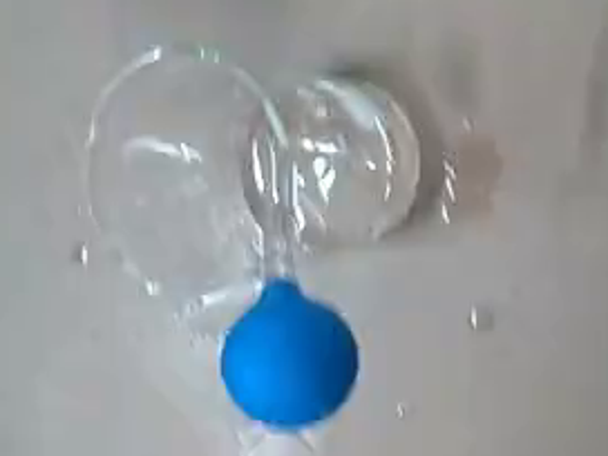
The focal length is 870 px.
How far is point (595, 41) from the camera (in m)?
0.354
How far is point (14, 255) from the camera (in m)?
0.523
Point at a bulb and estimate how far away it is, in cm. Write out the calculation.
Location: (289, 356)
Opposite edges: (244, 415), (333, 309)
Apparent size = √((333 − 244)² + (415 − 309)²) = 138 px
True size ≈ 3.4 cm
Distance = focal length × true size / apparent size = 870 × 3.4 / 138 = 21.4 cm
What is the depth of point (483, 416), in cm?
40.1
